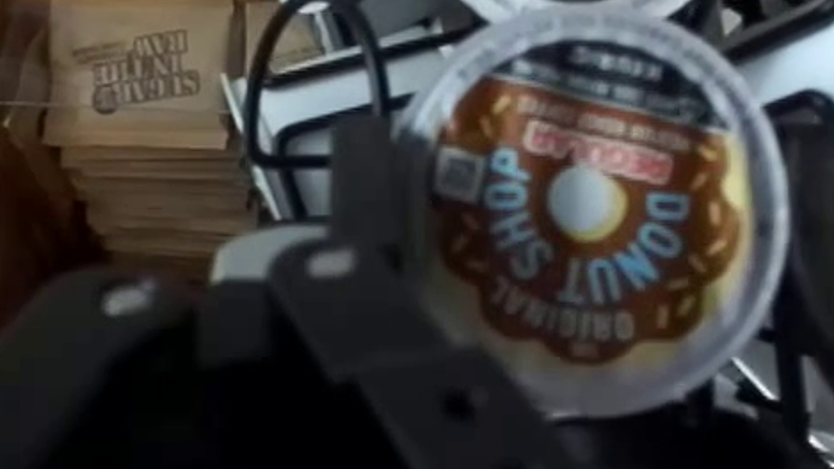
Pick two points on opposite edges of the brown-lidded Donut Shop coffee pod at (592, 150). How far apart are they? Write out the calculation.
Actual size: about 5.2 cm
Edges: (581, 4), (612, 418)
Size in the image = sqrt((612 - 581)^2 + (418 - 4)^2) = 415 px
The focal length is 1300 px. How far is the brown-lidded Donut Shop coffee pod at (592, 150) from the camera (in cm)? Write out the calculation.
Depth = focal length * actual size / size in the image = 1300 * 5.2 / 415 = 16.3 cm
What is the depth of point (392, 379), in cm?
9.9
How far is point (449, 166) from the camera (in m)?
0.164
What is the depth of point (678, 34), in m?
0.165
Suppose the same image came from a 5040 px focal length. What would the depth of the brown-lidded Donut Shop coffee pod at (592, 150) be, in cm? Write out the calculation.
Depth = focal length * actual size / size in the image = 5040 * 5.2 / 415 = 63.2 cm
